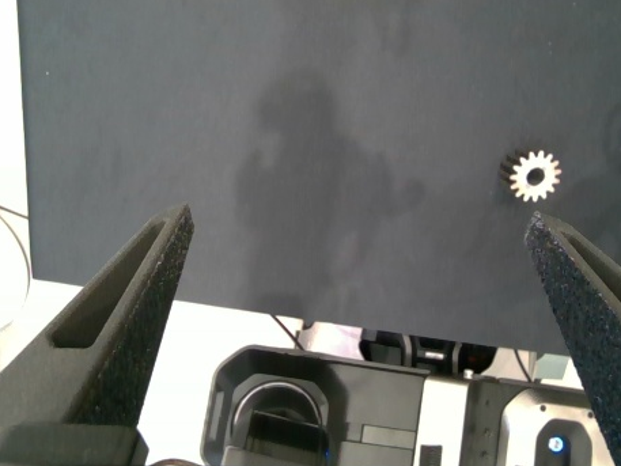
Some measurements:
### the camera and the point at [396, 377] more than 30 cm apart?
1: Yes
2: No
1

### Need to know if the gear at [534, 175] is further from the camera than the point at [3, 215].
1: Yes
2: No
2

### In this picture, how far from the camera is the point at [500, 180]?
1: 55.1 cm
2: 37.8 cm
3: 25.9 cm
4: 80.2 cm
2

### Give me the range from the camera to the point at [412, 50].
1: 34.7 cm
2: 21.2 cm
3: 12.9 cm
4: 56.9 cm
1

### How far is the point at [247, 360] from where the picture was taken?
1: 47.8 cm
2: 103.0 cm
3: 221.6 cm
1

### How far does the camera sit from the point at [167, 40]?
1: 34.8 cm
2: 23.5 cm
1

